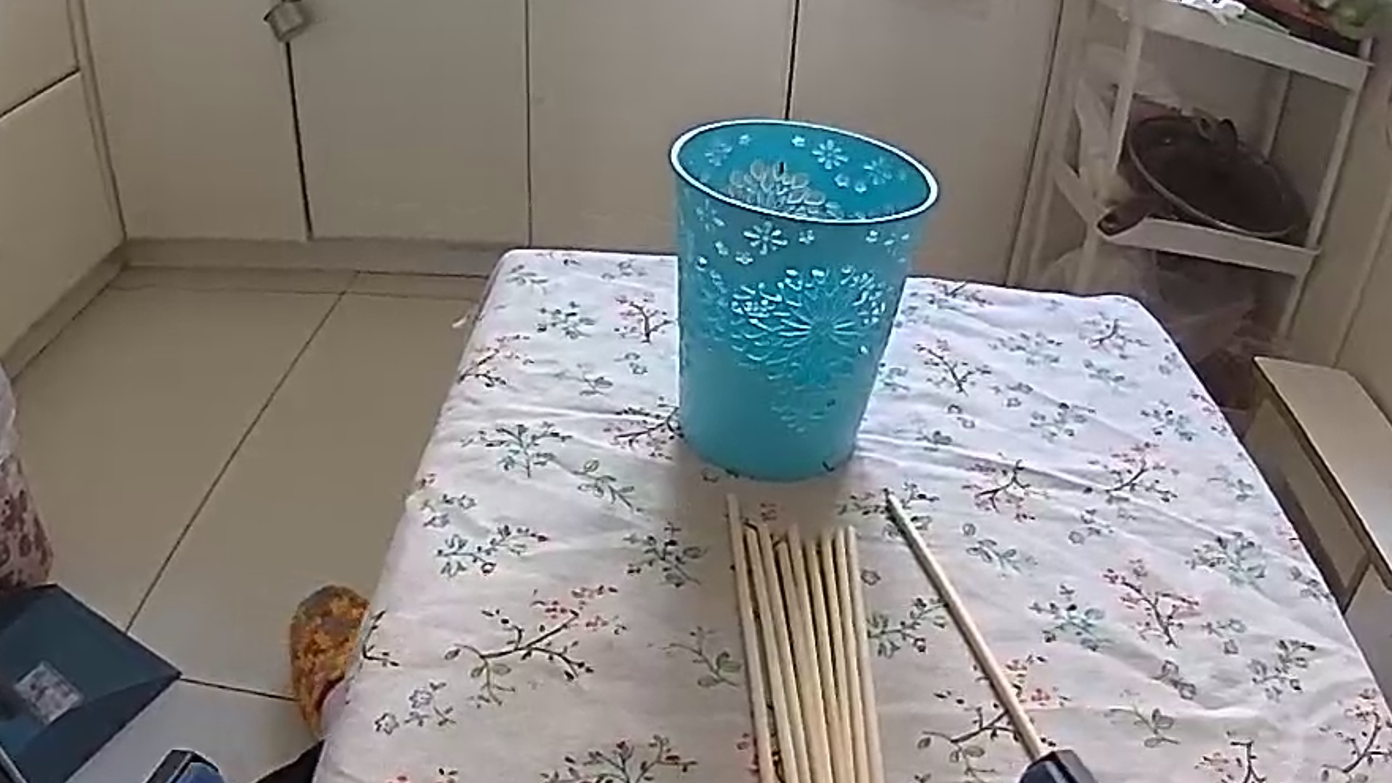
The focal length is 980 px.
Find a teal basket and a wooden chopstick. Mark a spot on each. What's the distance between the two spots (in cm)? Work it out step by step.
Teal basket: at (801, 355), depth ≈ 45.7 cm
Wooden chopstick: at (899, 512), depth ≈ 49.5 cm
Offset in the image plane ≈ 9.6 cm
Depth offset = 49.5 − 45.7 = 3.8 cm
Distance = √(offset in the image plane² + depth offset²) = √(9.6² + 3.8²) = 10.3 cm
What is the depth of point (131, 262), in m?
1.57
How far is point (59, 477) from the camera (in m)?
1.17
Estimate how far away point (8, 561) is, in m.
0.94
